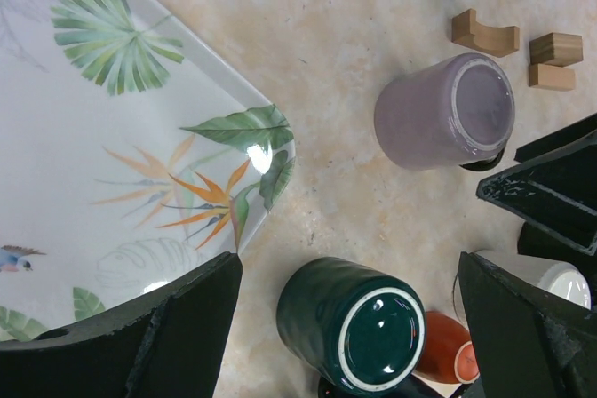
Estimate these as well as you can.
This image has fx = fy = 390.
In this photo, of the small wooden block at [554, 48] and the dark green mug at [351, 324], the more distant one is the small wooden block.
Along its longest axis, the small wooden block at [554, 48] measures 62 millimetres.
The camera depth at the tray at [131, 146] is 248 millimetres.
The physical width of the small wooden block at [554, 48] comes out to 35 millimetres.
The span of the dark green mug at [351, 324] along its longest direction is 113 millimetres.
